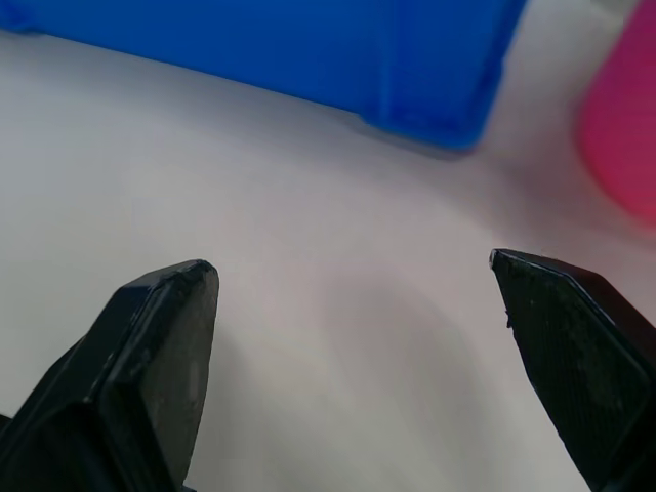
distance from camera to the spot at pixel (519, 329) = 9 centimetres
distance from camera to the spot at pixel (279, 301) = 15 centimetres
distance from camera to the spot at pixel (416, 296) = 14 centimetres
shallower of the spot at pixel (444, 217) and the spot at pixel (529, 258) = the spot at pixel (529, 258)
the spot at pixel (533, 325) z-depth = 8 centimetres
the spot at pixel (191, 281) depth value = 8 centimetres
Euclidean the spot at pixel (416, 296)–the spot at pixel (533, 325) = 6 centimetres
